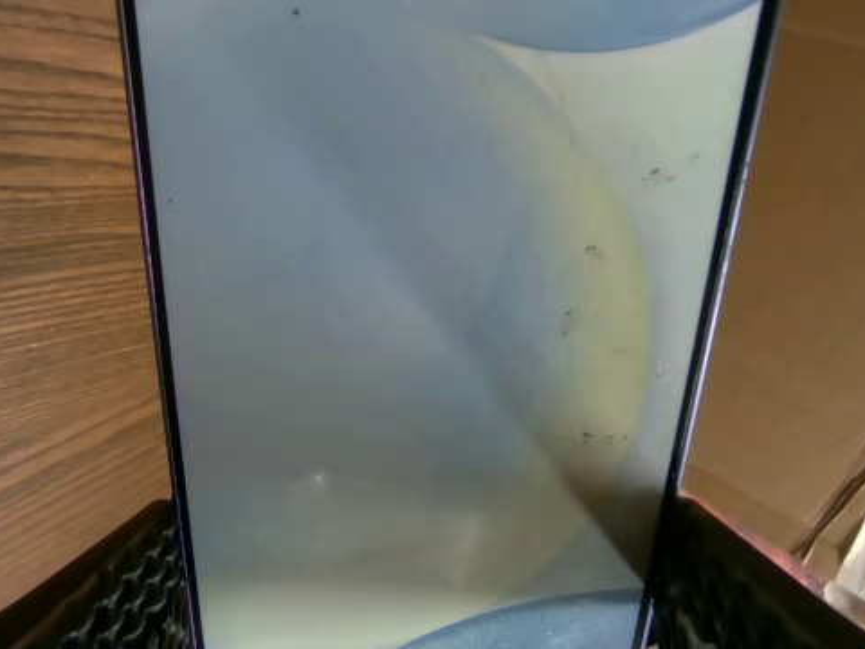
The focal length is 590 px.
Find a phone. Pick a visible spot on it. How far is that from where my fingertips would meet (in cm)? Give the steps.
Where the fingertips would meet: at (392, 532), depth ≈ 9.5 cm
Phone: at (442, 170), depth ≈ 7.3 cm
Ahead = object depth - fingertip depth = 7.3 - 9.5 = -2.2 cm
Right of the fingertips ≈ 0.6 cm
Down from the fingertips ≈ -5.3 cm
Total distance = sqrt(ahead^2 + right^2 + down^2) = sqrt((-2.2)^2 + 0.6^2 + (-5.3)^2) = 5.8 cm
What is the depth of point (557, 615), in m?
0.096
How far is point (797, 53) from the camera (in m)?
0.685
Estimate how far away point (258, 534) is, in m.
0.090
